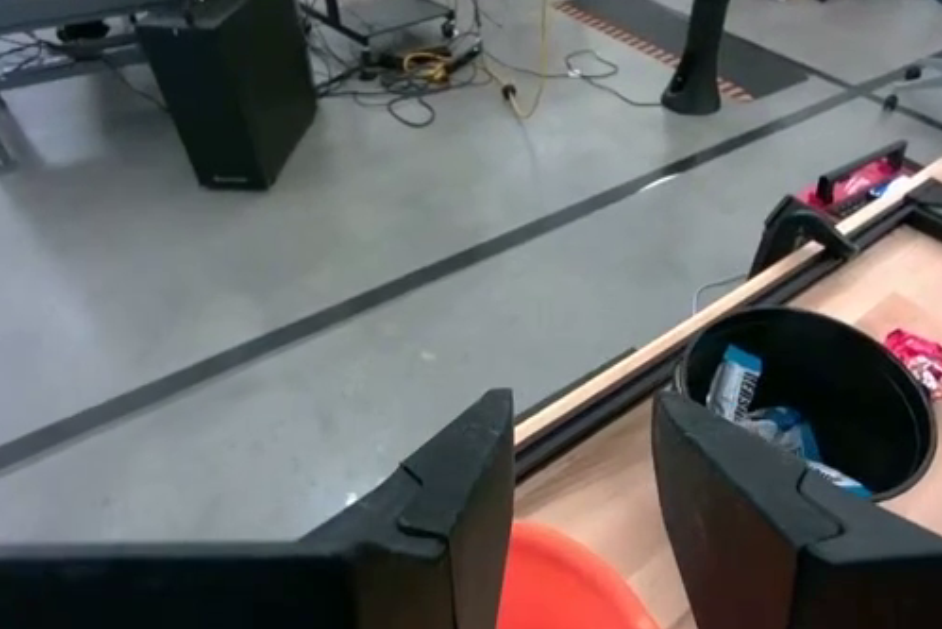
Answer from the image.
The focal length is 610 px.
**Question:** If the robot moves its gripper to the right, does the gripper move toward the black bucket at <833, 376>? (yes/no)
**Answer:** yes

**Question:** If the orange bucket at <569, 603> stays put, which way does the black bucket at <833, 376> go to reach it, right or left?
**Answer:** left

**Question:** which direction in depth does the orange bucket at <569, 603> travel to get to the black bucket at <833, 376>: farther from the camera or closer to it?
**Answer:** farther

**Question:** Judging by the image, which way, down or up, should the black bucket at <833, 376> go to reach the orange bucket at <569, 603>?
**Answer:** down

